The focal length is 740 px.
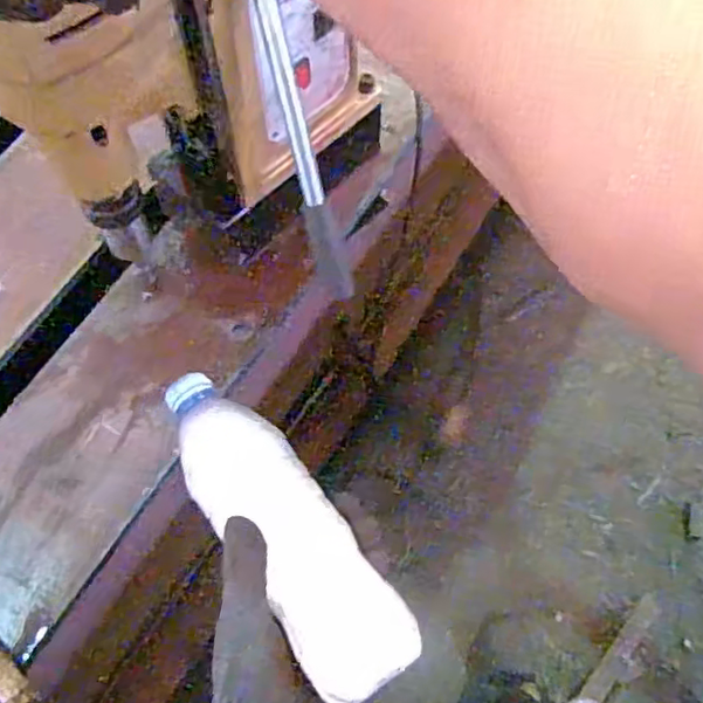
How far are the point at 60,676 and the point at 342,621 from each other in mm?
228

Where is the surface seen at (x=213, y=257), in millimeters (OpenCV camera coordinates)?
(-117, -79, 636)

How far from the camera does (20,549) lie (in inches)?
21.57

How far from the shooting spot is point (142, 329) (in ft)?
2.081

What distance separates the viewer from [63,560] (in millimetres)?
550

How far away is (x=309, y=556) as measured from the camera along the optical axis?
44.0 cm

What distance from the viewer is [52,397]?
1.981ft

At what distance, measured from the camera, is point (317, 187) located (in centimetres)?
54.7

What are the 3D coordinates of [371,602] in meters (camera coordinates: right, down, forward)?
(0.012, 0.150, 0.430)

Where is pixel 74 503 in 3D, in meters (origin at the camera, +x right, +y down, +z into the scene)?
(-0.216, 0.118, 0.570)

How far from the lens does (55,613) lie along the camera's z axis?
1.747 ft

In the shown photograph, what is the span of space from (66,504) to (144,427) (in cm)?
8.5

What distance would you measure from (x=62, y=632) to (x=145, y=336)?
244 millimetres

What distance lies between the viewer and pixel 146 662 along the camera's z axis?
0.521 m

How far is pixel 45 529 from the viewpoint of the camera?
55.7 centimetres

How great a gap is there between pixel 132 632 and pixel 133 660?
20 mm
